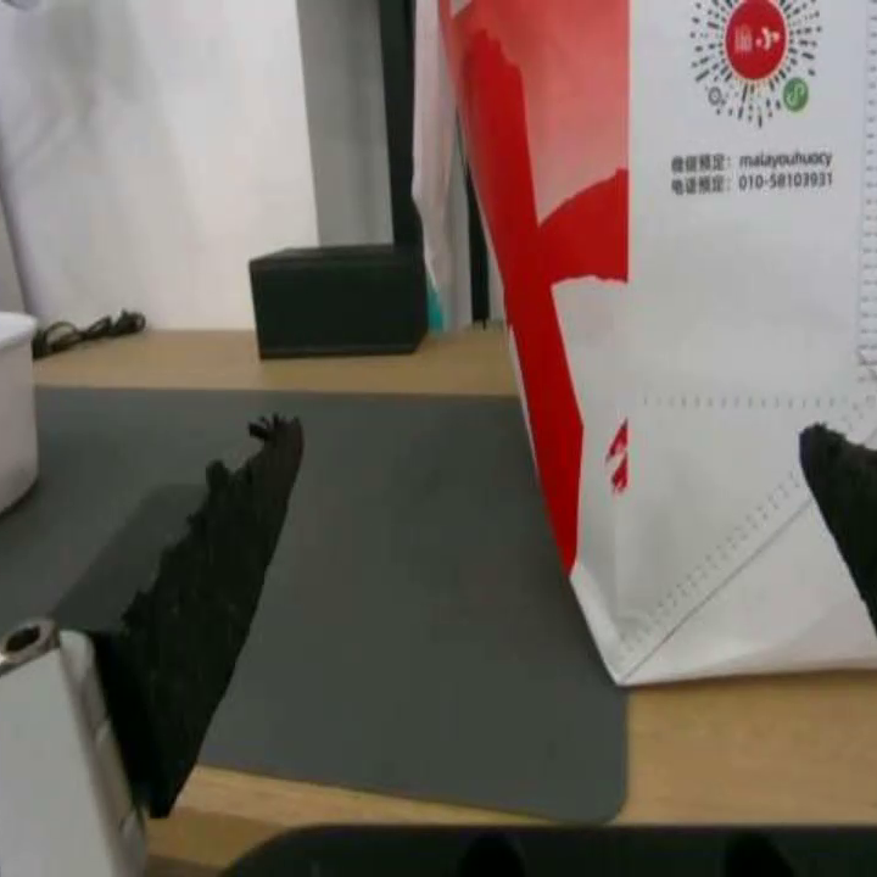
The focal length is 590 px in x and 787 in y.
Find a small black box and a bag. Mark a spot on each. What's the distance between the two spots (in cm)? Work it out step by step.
Small black box: at (325, 300), depth ≈ 72.8 cm
Bag: at (776, 217), depth ≈ 21.5 cm
Gap in the image plane ≈ 32.3 cm
Depth gap = 72.8 - 21.5 = 51.3 cm
Distance = √(gap in the image plane² + depth gap²) = √(32.3² + 51.3²) = 60.6 cm
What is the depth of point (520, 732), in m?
0.245
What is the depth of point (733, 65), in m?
0.209
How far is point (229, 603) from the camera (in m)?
0.091
